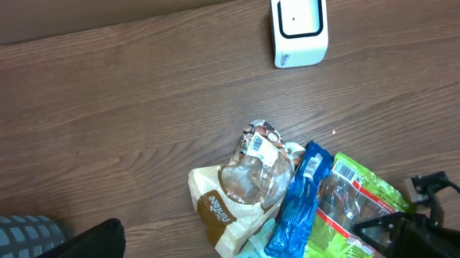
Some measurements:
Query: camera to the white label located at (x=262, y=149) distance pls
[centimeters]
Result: It's about 42.6 cm away.
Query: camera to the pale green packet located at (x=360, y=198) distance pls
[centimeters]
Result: It's about 41.2 cm away.
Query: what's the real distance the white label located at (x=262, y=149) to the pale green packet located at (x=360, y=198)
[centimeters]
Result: approx 17.6 cm
